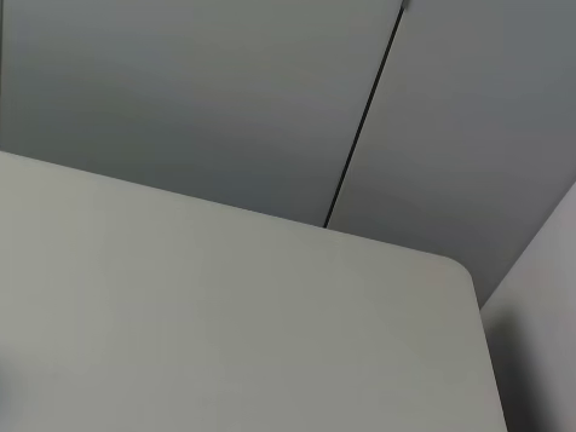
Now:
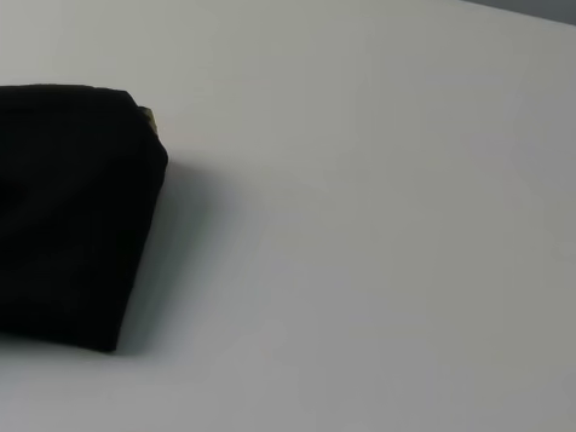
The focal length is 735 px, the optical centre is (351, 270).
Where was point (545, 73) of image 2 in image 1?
[289, 268]
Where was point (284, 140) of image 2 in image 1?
[57, 332]
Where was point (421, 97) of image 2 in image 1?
[184, 290]
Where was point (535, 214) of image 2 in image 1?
[279, 387]
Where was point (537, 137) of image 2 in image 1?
[283, 321]
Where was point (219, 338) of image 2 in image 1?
out of view
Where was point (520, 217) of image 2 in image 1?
[267, 390]
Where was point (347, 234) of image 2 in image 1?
[113, 414]
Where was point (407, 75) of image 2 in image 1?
[172, 271]
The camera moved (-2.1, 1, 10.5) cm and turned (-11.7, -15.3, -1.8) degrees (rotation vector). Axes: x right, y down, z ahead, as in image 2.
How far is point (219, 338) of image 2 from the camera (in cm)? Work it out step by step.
In image 1: out of view, so can't triangulate
Depth by eye ~ 40.9 cm
